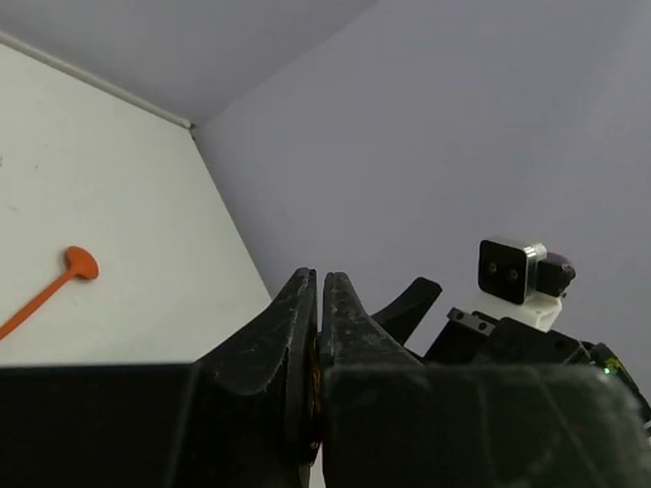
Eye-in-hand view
(1) Looking at this photo, what's the depth of the spot at pixel (x=560, y=191)?
Solution: The spot at pixel (x=560, y=191) sits about 78.8 centimetres away.
(2) the spot at pixel (x=338, y=202) further from lens than the spot at pixel (x=146, y=277)
Answer yes or no.
Solution: yes
(3) nearer the camera? the spot at pixel (x=69, y=207) or the spot at pixel (x=411, y=256)
Solution: The spot at pixel (x=69, y=207) is closer to the camera.
(4) Estimate the real-world distance between the spot at pixel (x=411, y=256) and the spot at pixel (x=560, y=191).
Solution: About 26.4 centimetres.
(5) Judging from the image, how far is the spot at pixel (x=146, y=277) from the spot at pixel (x=47, y=351)?
Solution: Around 18.0 centimetres, point to point.
(6) For this image, determine the depth of the spot at pixel (x=47, y=351).
Solution: I'd say 42.9 centimetres.
(7) Say the depth of the spot at pixel (x=160, y=193).
Solution: Around 73.5 centimetres.
